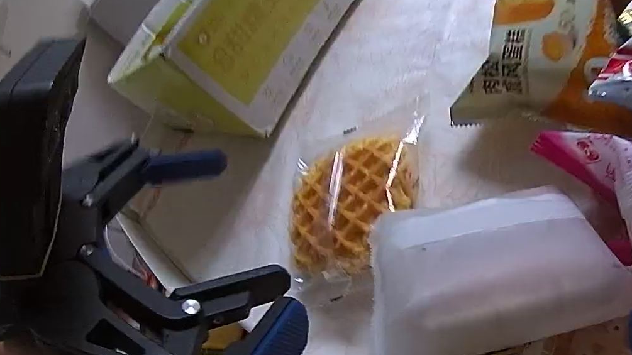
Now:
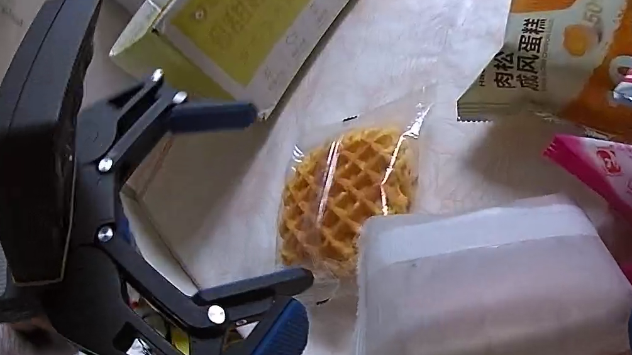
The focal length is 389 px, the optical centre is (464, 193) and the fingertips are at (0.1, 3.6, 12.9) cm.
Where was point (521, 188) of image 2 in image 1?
[513, 184]
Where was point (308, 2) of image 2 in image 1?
[302, 23]
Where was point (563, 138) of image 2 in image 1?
[547, 134]
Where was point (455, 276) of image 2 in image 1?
[462, 257]
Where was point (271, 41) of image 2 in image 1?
[270, 61]
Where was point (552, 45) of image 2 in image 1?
[532, 52]
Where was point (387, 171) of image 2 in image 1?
[390, 175]
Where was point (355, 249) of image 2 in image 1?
[366, 246]
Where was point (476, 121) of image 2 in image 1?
[468, 125]
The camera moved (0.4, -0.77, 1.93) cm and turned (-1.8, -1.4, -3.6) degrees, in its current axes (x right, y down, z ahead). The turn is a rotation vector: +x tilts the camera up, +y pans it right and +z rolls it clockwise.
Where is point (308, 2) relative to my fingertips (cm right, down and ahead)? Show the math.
Match in image 1: (302, 23)
Lens distortion: too large to triangulate
Depth by eye ~ 26.5 cm
Right of the camera ~ -12.5 cm
Down from the camera ~ -15.4 cm
Offset = (right, down, depth) - fingertips = (-12.5, -15.4, 26.5) - (0.1, 3.6, 12.9) = (-12.6, -19.0, 13.6) cm
Between the fingers? no
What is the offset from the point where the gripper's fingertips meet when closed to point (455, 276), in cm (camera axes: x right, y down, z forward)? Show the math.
Match in image 1: (462, 257)
Lens distortion: small
With the camera's turn undone = (462, 257) rotated by (1.8, 1.4, 3.6) degrees = (468, 245)
Disparity in y = 245 - 276 = -31 px
Pixels from centre = 245 - 193 = 52 px
Depth = (focal length * move down - pixels from centre * move ahead) / disparity = (389 * (-0.77) - 52 * 1.93) / (-31) = (-299.53 - 100.36) / (-31) = -399.89 / (-31) = 12.9 cm
Right of the camera = (x - centre x) * depth / focal length = (455 - 464) * 12.9 / 389 = -0.3 cm
Down from the camera = (y - centre y) * depth / focal length = (276 - 193) * 12.9 / 389 = 2.8 cm
Offset = (right, down, depth) - fingertips = (-0.3, 2.8, 12.9) - (0.1, 3.6, 12.9) = (-0.4, -0.8, 0.0) cm
Between the fingers? yes
